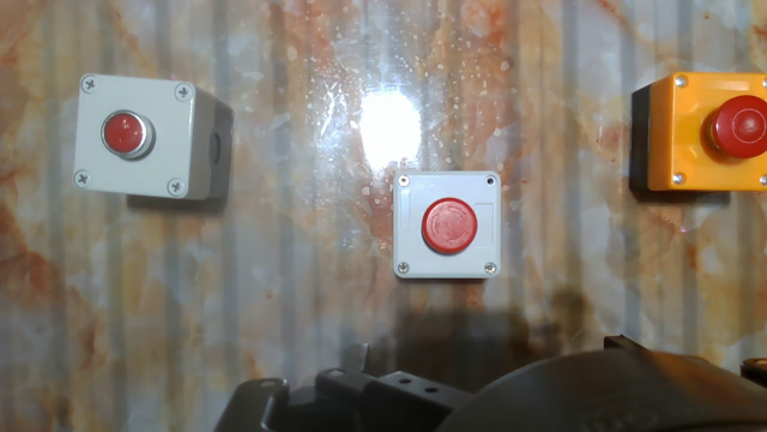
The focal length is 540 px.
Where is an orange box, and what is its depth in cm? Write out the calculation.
Pixel: (707, 131)
Endpoints: (707, 72), (707, 190)
Size in pixels = 190 - 72 = 118 px
Physical size ≈ 7.8 cm
Distance = focal length · physical size / size in pixels = 540 · 7.8 / 118 = 35.7 cm
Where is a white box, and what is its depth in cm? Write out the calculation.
Pixel: (472, 186)
Endpoints: (393, 225), (500, 225)
Size in pixels = 500 - 393 = 107 px
Physical size ≈ 7.1 cm
Distance = focal length · physical size / size in pixels = 540 · 7.1 / 107 = 35.8 cm
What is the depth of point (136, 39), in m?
0.43
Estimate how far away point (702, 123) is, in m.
0.36
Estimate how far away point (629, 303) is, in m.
0.43
